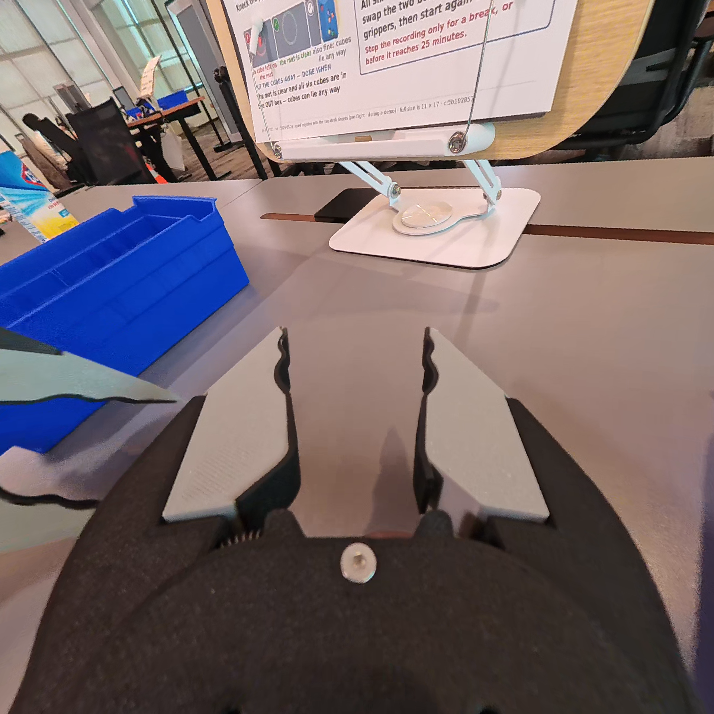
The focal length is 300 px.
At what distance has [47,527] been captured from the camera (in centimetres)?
14.6

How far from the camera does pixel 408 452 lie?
0.192m

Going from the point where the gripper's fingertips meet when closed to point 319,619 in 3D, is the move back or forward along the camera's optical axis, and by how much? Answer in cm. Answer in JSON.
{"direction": "back", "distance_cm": 10.9}

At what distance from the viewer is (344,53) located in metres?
0.224

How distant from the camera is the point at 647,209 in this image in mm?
292

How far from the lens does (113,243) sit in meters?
0.417

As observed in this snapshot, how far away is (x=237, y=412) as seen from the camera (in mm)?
85

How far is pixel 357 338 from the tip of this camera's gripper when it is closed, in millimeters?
121

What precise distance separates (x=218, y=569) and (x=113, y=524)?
2.7cm

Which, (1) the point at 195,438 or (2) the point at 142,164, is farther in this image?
(2) the point at 142,164

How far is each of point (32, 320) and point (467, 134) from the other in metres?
0.343

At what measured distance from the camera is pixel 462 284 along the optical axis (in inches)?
11.32

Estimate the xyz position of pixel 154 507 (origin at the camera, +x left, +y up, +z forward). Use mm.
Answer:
(41, -31, 62)

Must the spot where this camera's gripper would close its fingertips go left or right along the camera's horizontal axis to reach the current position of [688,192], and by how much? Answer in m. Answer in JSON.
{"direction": "right", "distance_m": 0.324}

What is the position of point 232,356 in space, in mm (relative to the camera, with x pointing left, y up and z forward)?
(124, 1, 300)

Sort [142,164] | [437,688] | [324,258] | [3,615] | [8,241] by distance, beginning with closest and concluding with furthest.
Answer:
1. [437,688]
2. [3,615]
3. [324,258]
4. [8,241]
5. [142,164]

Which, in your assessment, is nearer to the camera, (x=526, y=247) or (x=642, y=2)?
(x=642, y=2)

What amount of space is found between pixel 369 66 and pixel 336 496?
0.981ft

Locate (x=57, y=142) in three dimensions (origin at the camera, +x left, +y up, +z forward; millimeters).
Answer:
(3110, 2233, 3115)

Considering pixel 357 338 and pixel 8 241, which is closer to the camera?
pixel 357 338

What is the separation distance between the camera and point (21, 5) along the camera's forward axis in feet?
15.141

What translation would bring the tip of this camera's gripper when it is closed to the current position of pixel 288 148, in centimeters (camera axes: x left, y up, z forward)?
(6.6, 18.5, 13.5)

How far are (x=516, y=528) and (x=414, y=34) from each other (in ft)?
0.892

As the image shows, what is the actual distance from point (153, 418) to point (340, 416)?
7.02 inches

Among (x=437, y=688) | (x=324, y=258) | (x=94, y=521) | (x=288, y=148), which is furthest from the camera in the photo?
(x=324, y=258)

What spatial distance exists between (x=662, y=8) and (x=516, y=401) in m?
1.788

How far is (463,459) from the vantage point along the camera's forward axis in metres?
0.072
